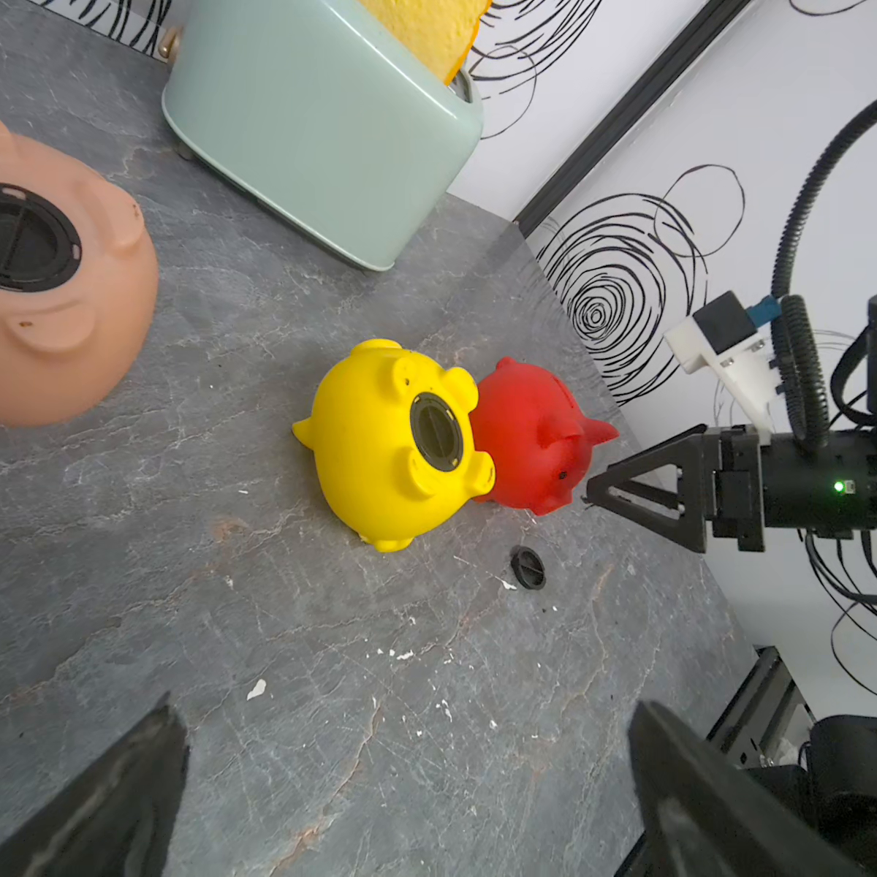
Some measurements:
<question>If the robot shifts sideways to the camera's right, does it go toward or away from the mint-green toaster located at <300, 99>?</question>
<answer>away from</answer>
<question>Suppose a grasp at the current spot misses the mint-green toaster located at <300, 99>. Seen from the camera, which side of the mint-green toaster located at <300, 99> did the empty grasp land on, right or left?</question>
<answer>right</answer>
